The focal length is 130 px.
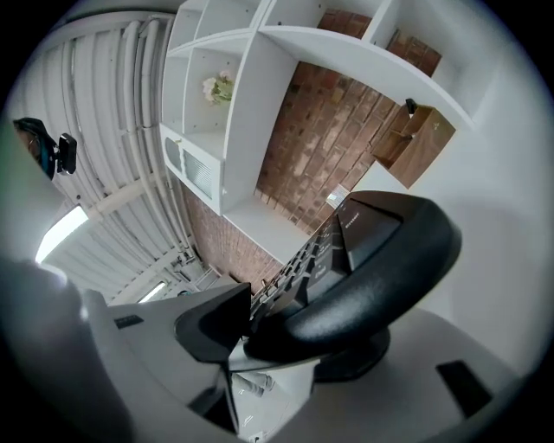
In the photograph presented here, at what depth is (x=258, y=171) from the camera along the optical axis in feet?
2.184

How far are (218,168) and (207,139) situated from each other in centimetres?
21.3

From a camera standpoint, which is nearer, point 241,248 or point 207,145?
point 207,145

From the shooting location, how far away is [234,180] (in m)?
0.542

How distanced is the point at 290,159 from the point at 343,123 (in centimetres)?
29.3

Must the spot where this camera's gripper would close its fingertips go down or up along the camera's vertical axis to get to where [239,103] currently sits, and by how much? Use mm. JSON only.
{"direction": "up", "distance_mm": 397}

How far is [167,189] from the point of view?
1.446m

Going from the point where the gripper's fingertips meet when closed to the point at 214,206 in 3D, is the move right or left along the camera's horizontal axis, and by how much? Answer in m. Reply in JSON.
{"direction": "left", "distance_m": 0.305}

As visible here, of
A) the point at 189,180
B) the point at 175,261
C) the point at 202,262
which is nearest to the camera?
the point at 189,180

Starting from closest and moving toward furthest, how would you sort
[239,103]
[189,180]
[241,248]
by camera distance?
[239,103] < [189,180] < [241,248]

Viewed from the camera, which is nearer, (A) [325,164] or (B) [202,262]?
(A) [325,164]

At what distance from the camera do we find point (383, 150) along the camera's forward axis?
15.19 inches

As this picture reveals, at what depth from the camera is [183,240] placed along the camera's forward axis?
7.382ft

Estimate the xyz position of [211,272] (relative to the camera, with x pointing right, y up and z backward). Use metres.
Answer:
(-1.662, -1.296, -2.957)

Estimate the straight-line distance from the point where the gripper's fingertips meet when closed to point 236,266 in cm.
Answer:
206.0

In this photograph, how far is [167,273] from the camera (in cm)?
280.8

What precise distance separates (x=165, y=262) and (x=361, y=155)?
3980 mm

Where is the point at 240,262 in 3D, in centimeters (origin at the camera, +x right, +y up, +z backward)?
(-53.4, -59.7, -176.7)

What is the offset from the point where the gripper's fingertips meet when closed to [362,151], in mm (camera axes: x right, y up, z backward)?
(342, 327, -327)

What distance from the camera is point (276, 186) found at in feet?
2.470

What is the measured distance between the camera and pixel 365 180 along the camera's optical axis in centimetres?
42.0

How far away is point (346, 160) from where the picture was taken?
48.5 centimetres

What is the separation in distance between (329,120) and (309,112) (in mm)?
92

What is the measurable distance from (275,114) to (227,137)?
9.82 inches

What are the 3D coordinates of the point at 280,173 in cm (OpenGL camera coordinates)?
(1.1, 25.8, -69.4)

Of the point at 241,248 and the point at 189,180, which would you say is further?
the point at 241,248

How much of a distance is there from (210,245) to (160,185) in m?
1.260
